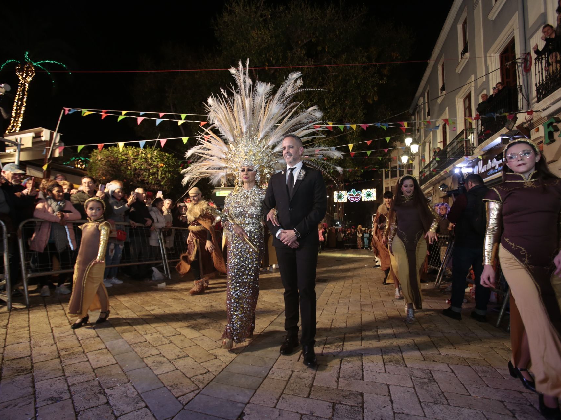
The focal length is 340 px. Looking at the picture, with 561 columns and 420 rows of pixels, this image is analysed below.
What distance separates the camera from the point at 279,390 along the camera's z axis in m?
2.46

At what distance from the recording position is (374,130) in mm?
18410

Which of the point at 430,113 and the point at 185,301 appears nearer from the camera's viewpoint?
the point at 185,301

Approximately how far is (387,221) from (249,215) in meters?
2.66

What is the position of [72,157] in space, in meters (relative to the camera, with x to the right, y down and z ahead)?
(-9.48, -2.42, 15.25)

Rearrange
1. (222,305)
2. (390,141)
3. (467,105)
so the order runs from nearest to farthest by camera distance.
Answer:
(222,305) < (467,105) < (390,141)

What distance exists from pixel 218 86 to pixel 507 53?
11.9 meters

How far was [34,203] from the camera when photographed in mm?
5685

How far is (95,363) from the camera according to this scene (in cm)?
289

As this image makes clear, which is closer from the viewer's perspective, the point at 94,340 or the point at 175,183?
the point at 94,340

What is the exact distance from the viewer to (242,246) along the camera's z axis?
11.7 ft

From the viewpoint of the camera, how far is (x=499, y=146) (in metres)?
13.5

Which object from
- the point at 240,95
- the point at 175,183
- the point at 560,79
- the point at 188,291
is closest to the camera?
the point at 240,95

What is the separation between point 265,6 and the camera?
15642mm

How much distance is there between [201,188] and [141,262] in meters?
8.81

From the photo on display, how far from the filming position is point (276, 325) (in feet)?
13.9

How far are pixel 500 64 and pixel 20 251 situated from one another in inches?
664

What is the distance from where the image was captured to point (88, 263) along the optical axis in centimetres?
391

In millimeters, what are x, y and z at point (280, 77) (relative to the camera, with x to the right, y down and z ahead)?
(2, -5701, 14702)

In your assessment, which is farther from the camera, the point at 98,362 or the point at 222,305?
the point at 222,305

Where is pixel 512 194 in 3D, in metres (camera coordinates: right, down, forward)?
(1.76, -0.12, 2.65)

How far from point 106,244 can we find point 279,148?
2370mm

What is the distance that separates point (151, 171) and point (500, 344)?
10.8 m
